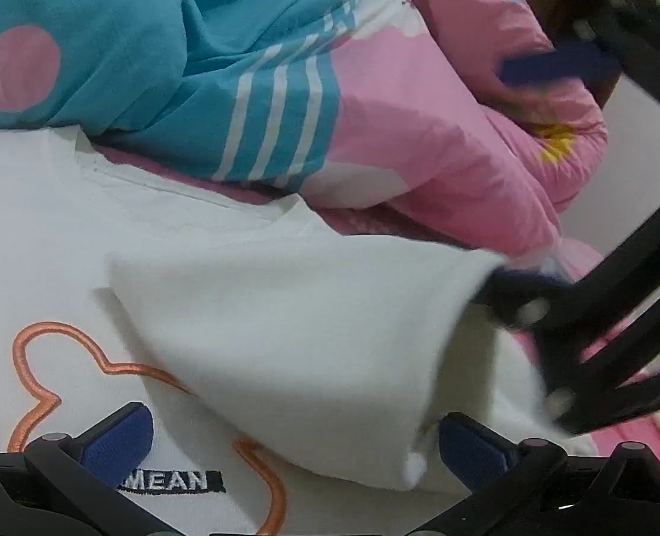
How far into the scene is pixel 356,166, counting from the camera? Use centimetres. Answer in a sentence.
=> From the viewpoint of this photo, pixel 356,166 is 34.1 centimetres away.
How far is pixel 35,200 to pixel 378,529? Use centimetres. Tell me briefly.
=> Straight-line distance, pixel 35,200 to pixel 378,529: 21.7 centimetres.
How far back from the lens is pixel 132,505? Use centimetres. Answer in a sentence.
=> Relative to the camera, pixel 132,505 sits at a depth of 6.3 centimetres.
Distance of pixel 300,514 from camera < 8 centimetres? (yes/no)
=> no
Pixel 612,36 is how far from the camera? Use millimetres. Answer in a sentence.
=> Pixel 612,36 sits 123 millimetres from the camera.
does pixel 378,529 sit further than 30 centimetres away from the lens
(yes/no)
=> no
